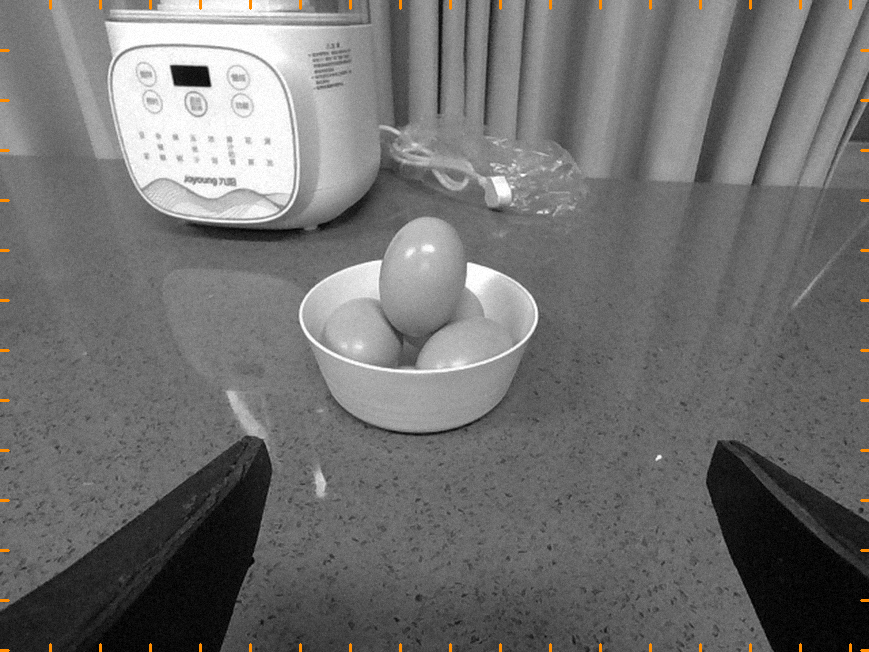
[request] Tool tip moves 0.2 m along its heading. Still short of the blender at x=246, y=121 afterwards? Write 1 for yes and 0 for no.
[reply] 1
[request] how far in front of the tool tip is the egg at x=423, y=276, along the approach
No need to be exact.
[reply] around 0.16 m
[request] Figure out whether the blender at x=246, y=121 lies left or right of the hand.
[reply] left
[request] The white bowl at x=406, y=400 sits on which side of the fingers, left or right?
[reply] left
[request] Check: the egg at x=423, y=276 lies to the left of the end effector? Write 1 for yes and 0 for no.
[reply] 1
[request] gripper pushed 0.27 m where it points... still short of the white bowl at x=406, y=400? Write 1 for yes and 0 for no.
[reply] 0
